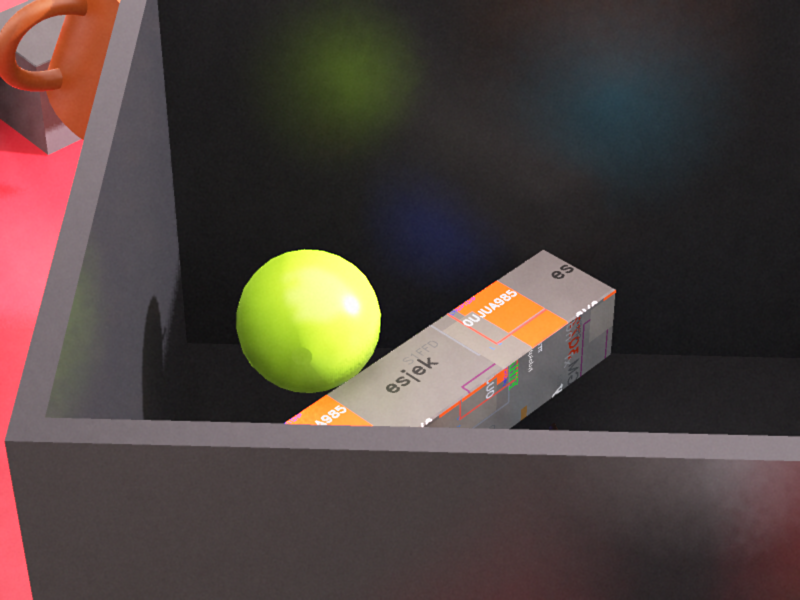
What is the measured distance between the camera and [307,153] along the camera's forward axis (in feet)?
2.86

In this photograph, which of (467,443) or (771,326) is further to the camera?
(771,326)

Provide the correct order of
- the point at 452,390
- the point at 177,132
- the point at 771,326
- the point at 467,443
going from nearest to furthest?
the point at 467,443 → the point at 452,390 → the point at 177,132 → the point at 771,326

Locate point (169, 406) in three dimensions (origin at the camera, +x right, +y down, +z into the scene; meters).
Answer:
(-0.109, 0.050, 0.892)

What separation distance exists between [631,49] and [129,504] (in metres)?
0.34

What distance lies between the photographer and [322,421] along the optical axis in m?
0.79

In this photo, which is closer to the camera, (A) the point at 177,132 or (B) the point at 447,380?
(B) the point at 447,380

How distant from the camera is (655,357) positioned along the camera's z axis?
3.105ft

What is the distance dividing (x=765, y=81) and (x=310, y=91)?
0.20 m

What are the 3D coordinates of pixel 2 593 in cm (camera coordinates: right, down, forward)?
(-17.5, 12.9, 82.9)

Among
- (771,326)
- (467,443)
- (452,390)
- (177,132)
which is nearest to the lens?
(467,443)

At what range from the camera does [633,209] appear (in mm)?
889

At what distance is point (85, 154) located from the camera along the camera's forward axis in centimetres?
70.7

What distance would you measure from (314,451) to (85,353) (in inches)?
4.66

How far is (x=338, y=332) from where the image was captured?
793mm

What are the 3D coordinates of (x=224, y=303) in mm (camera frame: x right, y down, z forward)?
(-87, 2, 934)

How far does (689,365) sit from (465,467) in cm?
37.1

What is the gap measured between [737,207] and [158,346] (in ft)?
0.91

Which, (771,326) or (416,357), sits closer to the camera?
(416,357)

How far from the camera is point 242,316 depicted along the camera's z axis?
0.81 m

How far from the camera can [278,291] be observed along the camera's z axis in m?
0.79

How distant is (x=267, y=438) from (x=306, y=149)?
300 mm

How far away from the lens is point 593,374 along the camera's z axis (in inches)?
36.87
